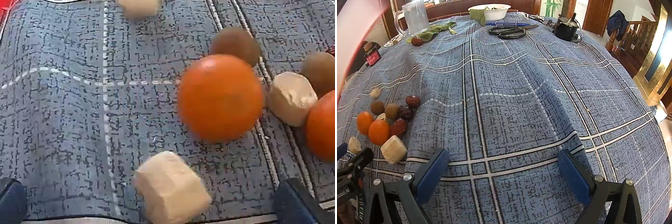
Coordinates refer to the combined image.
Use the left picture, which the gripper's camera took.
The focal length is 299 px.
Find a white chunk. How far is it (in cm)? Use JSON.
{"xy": [171, 196], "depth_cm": 9.0}
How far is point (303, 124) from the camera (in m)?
0.123
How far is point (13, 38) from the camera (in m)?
0.157
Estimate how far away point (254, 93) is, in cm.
10.9
